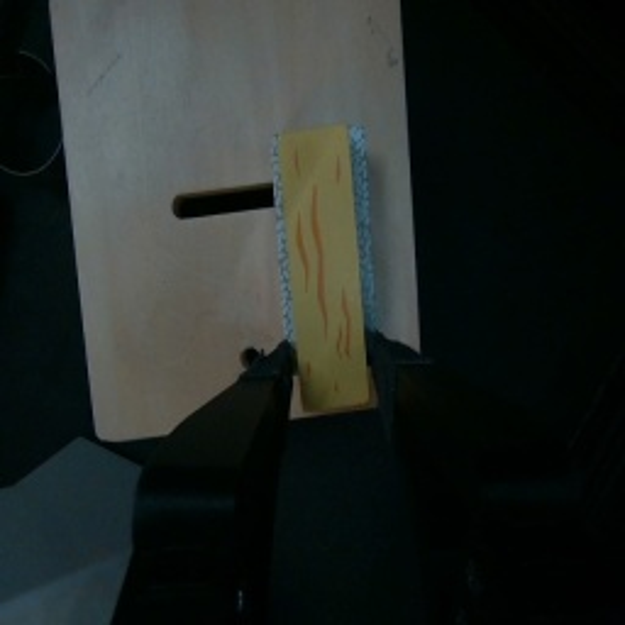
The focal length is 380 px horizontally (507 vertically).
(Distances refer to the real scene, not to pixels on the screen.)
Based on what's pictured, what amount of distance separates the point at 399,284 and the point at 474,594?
102 millimetres

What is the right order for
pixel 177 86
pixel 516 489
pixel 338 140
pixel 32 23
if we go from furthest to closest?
pixel 32 23 > pixel 177 86 > pixel 338 140 > pixel 516 489

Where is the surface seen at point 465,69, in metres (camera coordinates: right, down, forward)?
(0.114, -0.137, 0.284)

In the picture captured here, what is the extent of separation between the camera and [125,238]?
0.16 m

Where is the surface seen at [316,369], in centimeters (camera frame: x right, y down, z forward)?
(0.1, 1.5, 13.9)

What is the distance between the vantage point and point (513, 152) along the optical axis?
0.29 metres

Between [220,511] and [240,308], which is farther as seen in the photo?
[240,308]

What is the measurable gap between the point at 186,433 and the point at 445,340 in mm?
244

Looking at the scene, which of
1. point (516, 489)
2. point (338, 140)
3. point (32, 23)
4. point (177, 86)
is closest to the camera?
point (516, 489)

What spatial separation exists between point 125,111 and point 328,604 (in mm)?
287

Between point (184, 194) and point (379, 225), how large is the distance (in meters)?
0.08

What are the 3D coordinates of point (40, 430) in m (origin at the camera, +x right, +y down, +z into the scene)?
(-0.195, 0.063, 0.273)

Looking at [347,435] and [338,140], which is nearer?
[338,140]

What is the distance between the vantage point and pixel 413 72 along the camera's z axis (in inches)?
11.20

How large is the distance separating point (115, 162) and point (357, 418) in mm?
205

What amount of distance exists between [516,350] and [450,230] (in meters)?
0.09

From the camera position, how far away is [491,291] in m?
0.29

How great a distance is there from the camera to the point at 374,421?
0.29m

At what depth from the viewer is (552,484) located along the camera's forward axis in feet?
0.23

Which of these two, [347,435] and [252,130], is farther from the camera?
[347,435]

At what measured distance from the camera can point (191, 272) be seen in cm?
16.5

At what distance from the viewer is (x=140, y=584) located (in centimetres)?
6.9

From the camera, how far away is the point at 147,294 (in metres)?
0.17
